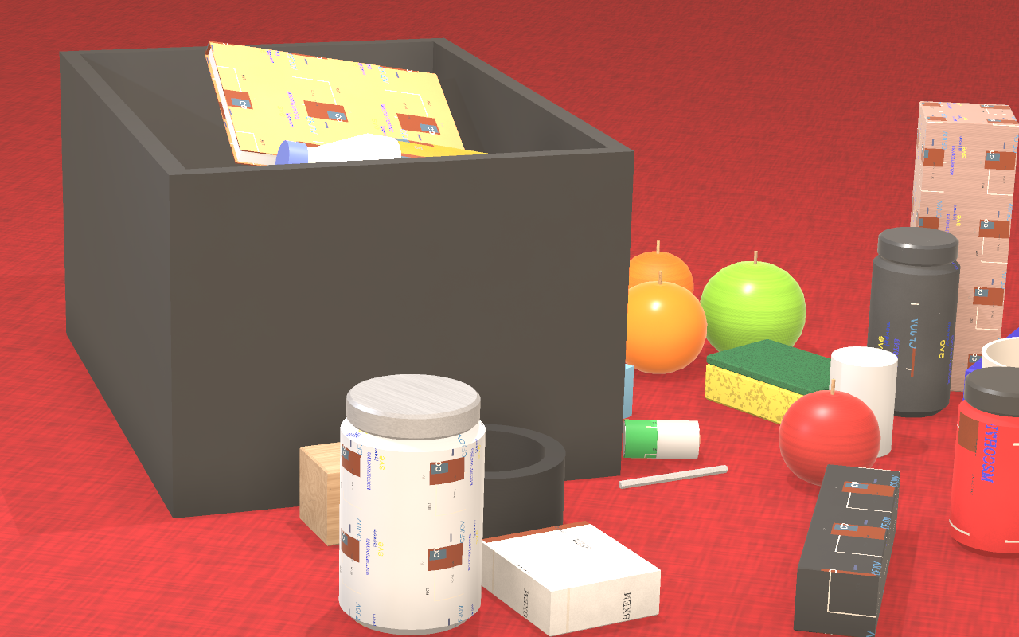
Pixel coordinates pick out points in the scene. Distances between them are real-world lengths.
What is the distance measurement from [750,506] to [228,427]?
338 mm

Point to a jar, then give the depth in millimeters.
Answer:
(916, 314), 1759 millimeters

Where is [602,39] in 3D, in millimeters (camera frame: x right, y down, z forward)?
(118, -355, 3184)

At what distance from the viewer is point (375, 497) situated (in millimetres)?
1376

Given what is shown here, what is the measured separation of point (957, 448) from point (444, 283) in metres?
0.335

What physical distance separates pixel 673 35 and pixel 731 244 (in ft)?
3.395

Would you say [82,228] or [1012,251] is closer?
[82,228]

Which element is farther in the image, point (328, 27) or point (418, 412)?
point (328, 27)

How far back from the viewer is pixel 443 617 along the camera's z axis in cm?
139.8

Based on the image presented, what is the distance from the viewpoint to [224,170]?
1.512m

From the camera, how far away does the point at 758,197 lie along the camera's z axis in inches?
94.68

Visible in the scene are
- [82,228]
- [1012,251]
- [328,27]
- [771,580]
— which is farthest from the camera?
[328,27]

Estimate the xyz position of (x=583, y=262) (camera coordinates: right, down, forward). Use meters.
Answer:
(0.048, -0.036, 1.604)

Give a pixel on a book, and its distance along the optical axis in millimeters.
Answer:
(321, 101), 1795 millimeters

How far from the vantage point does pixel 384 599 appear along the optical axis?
139.1 cm

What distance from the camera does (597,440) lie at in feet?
5.394

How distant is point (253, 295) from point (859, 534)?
0.395m

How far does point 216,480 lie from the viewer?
5.129ft

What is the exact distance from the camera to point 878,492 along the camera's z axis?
1529mm
